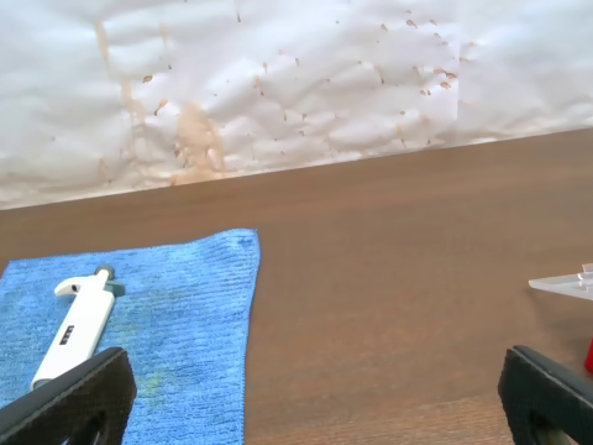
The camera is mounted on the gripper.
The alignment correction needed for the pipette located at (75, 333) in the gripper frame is 20 centimeters left and 15 centimeters down.
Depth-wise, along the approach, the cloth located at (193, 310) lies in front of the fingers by 21 centimeters.
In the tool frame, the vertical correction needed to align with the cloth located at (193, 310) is 16 centimeters down.
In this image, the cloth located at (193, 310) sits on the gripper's left.
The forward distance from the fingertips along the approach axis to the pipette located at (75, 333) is 17 centimeters.
